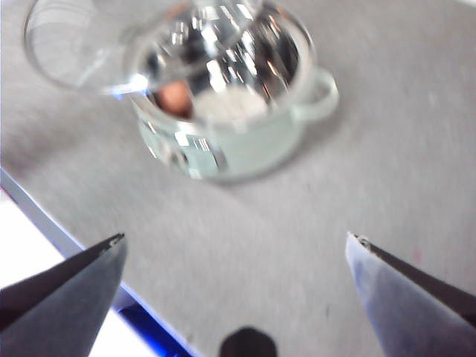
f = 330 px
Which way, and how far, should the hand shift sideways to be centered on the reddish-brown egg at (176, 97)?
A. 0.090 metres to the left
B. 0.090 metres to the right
A.
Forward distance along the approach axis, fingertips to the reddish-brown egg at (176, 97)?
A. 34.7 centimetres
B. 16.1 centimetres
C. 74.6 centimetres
A.
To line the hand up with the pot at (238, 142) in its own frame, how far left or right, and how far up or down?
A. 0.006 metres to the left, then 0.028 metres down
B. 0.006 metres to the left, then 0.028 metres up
A.
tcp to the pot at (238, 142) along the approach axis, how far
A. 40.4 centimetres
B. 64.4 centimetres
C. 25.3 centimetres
C.
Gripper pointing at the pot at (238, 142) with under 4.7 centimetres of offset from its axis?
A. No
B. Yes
B.
